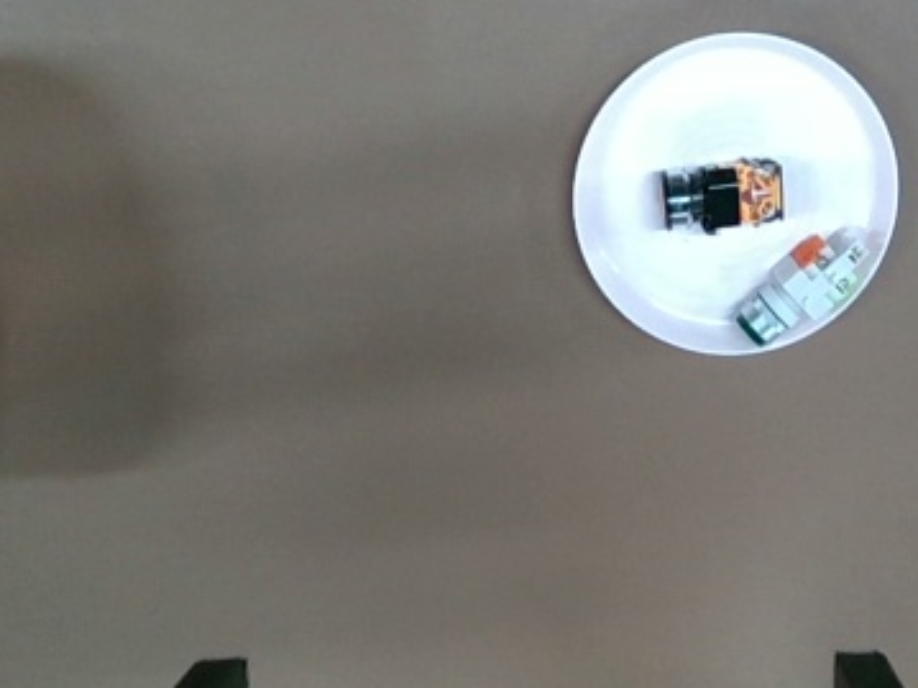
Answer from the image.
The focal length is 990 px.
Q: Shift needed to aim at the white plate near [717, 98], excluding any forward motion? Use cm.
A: right by 7.6; up by 13.4
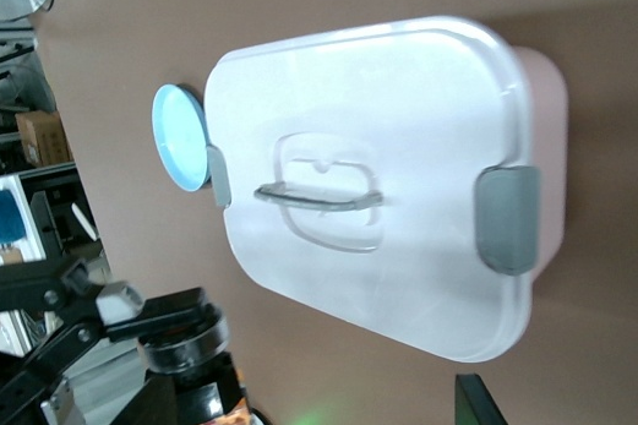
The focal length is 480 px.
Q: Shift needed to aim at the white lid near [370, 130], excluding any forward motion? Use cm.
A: right by 2.9; up by 9.6
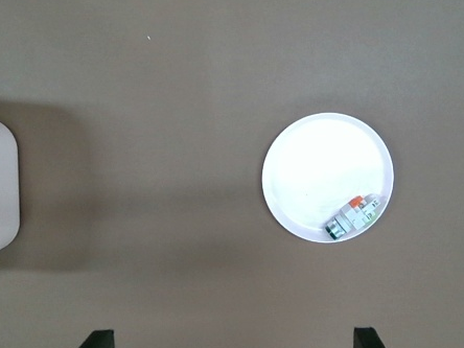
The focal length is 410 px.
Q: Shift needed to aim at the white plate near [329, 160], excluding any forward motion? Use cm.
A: right by 11.2; up by 5.2
